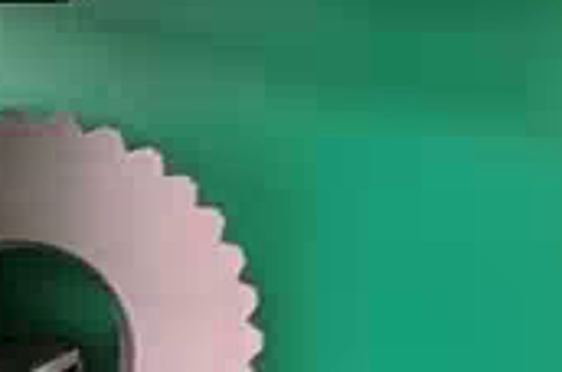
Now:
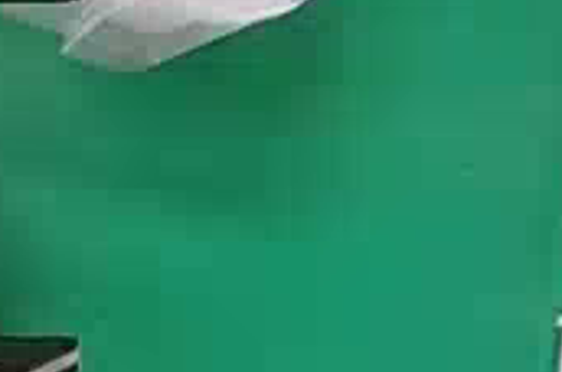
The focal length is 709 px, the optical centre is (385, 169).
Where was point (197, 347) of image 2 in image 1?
[507, 302]
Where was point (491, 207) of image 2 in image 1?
out of view
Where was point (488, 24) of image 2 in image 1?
out of view
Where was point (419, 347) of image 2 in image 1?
out of view
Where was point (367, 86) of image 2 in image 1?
out of view
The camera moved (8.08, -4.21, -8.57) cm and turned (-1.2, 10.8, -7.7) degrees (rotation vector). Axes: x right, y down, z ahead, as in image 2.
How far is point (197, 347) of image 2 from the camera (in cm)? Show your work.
Match in image 1: (507, 302)
Lens distortion: small
Without the rotation = (507, 302) rotated by (1.2, -10.8, 7.7) degrees = (355, 291)
Parallax in x = 355 - 197 = 158 px
Pixels from centre = 355 - 385 = -30 px
Depth = (focal length * move right - pixels from centre * move ahead) / parallax = (709 * 8.08 - (-30) * (-8.57)) / 158 = (5728.72 - 257.1) / 158 = 5471.62 / 158 = 34.6 cm
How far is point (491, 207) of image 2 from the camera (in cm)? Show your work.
Match in image 1: out of view, so can't triangulate
Depth ≈ 46.0 cm
